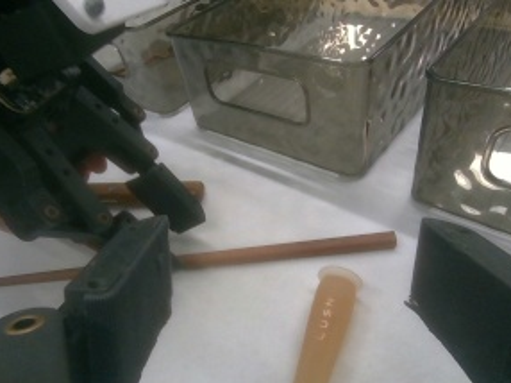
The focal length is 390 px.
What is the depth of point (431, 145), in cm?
19.3
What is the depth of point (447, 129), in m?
0.181
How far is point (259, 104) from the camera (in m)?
0.326
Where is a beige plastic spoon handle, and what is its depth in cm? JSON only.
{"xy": [331, 308], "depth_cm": 17.3}
